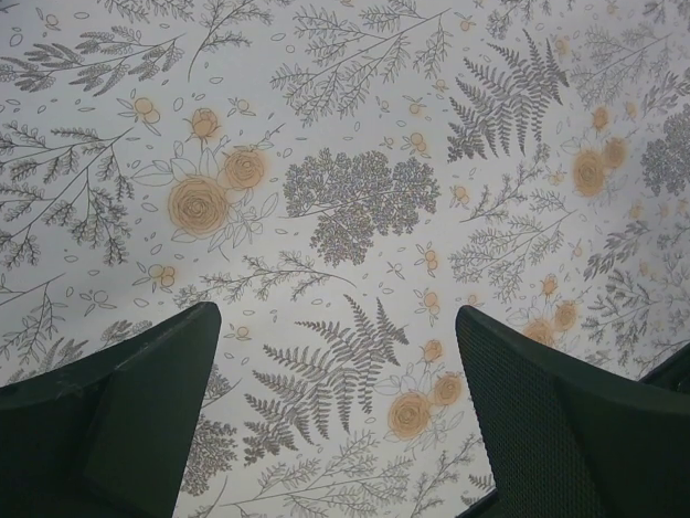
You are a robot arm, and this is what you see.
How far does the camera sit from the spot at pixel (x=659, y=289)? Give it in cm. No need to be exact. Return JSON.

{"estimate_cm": 47}

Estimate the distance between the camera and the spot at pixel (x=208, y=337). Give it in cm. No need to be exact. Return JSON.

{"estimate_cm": 14}

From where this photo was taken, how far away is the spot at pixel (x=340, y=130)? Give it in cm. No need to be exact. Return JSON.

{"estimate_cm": 33}

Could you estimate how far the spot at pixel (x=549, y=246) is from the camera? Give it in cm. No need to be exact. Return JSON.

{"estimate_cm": 41}

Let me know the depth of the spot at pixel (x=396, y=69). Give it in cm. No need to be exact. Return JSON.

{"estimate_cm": 34}

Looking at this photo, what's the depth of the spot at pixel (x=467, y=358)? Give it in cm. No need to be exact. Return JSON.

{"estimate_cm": 13}

